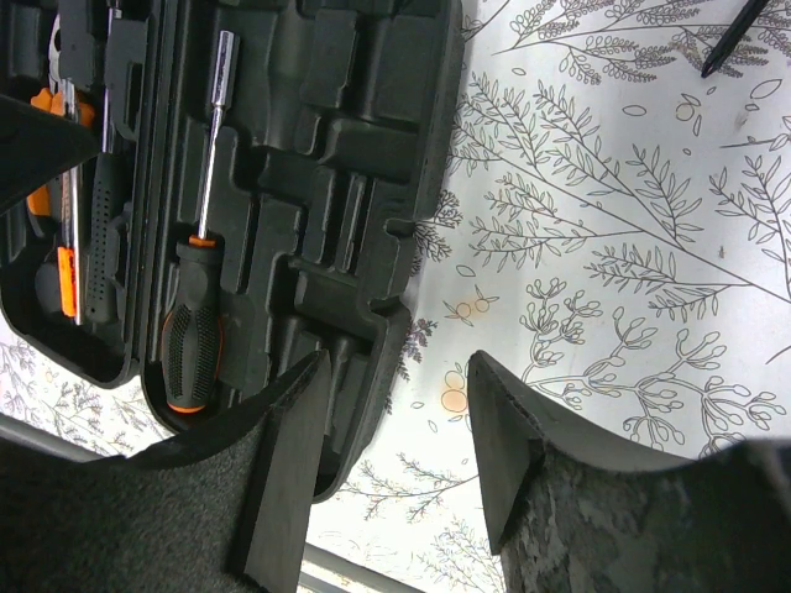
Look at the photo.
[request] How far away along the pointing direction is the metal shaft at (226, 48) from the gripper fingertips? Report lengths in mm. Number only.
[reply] 154
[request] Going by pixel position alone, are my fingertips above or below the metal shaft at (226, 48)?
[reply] below
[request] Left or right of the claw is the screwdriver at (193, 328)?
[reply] left
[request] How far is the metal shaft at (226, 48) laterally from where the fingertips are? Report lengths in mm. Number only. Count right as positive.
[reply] -81
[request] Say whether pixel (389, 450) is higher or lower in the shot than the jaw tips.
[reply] lower
